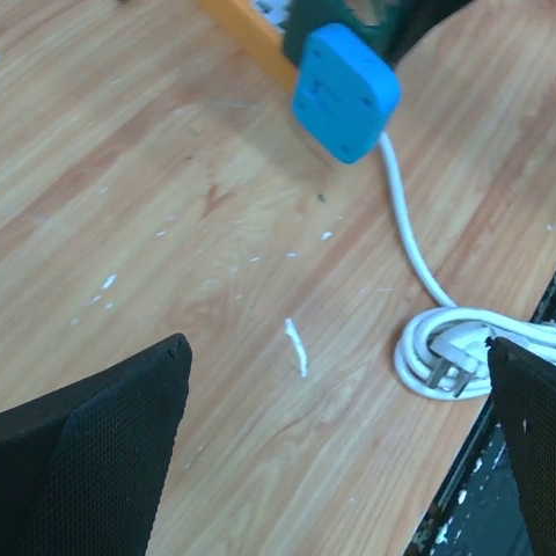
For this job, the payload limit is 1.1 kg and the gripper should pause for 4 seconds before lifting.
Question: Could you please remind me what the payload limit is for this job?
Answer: The payload limit is 1.1 kg.

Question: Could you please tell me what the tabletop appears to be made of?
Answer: It appears to be made of wood or a wood-look laminate.

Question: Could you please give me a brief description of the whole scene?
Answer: Two black gripper fingers reach in from the lower corners over a light brown, wood-grained surface scattered with small white scraps. A blue block with rounded corners sits near the top, and a coiled white cable with a plug lies on the right. Part of an orange object and something dark green are visible at the top edge.

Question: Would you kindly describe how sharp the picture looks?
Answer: Somewhat soft and slightly blurry.

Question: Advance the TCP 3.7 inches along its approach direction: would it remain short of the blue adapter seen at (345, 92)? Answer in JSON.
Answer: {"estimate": true}

